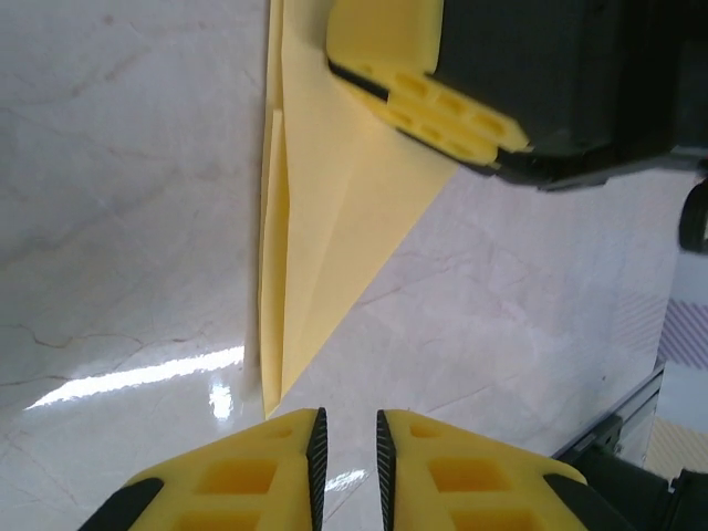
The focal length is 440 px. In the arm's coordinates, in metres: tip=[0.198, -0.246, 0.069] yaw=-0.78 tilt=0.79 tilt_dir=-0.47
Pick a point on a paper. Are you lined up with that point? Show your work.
Paper: pixel (332, 199)
Spot straight below the gripper: (221, 351)
Offset right in the picture ≈ 0.044 m
Offset up in the picture ≈ 0.044 m
Picture right, in the arm's axes = (cos(yaw), sin(yaw)) = (cos(-0.78), sin(-0.78)) = (0.711, -0.703)
Picture up, in the arm's axes = (-sin(yaw), cos(yaw)) = (0.703, 0.711)
Move = offset right × picture right + offset up × picture up = 0.044 × (0.711, -0.703) + 0.044 × (0.703, 0.711) = (0.062, 0.000) m
Target = tip + move = (0.198, -0.246) + (0.062, 0.000) = (0.260, -0.246) m
Length of the move = √(0.062² + 0.000²) = 0.062 m
Lined up (within 0.02 m)? 0.062 ≥ 0.02, so no
